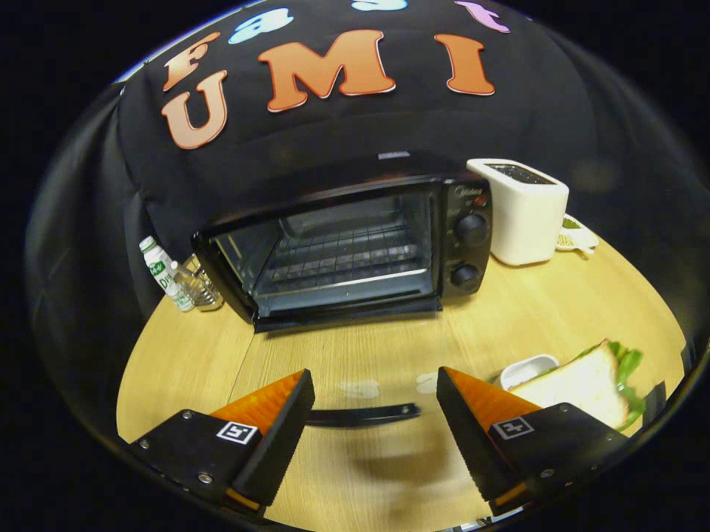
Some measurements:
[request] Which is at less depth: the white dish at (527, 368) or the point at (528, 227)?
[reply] The white dish at (527, 368)
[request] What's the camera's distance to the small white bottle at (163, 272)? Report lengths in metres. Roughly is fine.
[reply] About 0.35 m
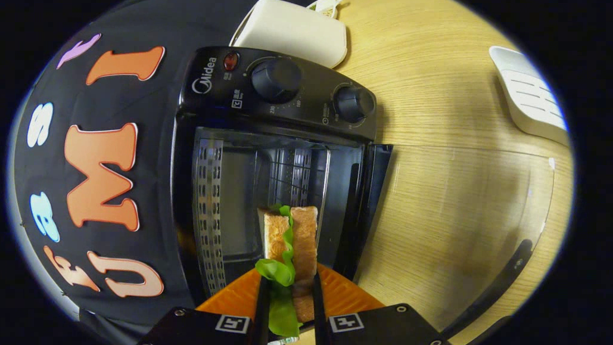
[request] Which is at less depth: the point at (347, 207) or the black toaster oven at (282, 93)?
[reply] The black toaster oven at (282, 93)
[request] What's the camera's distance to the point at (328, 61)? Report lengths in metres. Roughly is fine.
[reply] About 0.23 m
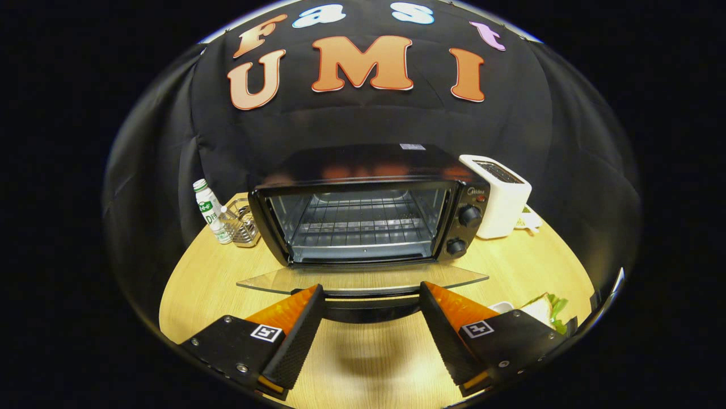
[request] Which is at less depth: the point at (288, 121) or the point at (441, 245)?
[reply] The point at (441, 245)
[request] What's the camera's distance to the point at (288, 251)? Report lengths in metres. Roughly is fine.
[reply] About 0.28 m
